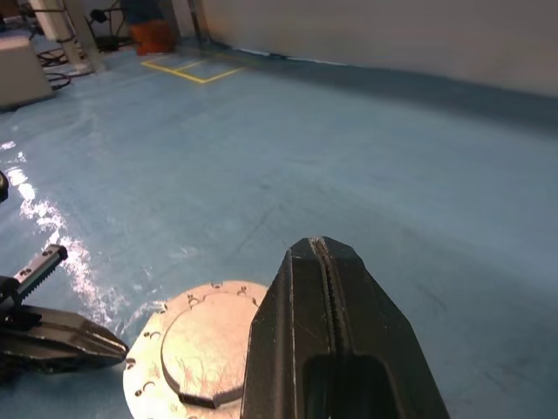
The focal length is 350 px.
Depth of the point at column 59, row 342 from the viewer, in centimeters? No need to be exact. 20 centimeters
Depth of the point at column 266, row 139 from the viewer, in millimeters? 473 millimeters
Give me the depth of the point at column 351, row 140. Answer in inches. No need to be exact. 17 inches
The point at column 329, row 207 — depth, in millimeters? 336 millimeters
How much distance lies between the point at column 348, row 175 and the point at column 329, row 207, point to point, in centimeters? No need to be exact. 6 centimeters
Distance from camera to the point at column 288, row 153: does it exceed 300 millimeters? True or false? True
